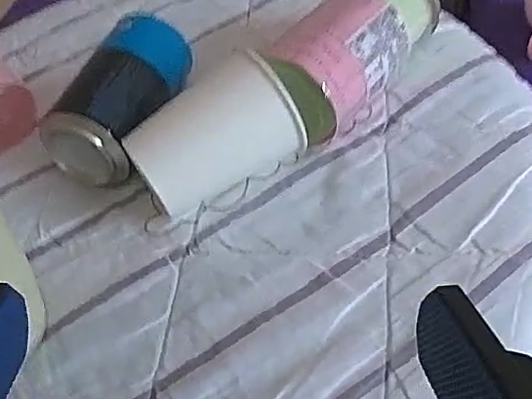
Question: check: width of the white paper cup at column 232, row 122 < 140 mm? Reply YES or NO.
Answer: YES

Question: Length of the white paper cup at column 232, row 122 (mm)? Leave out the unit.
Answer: 92

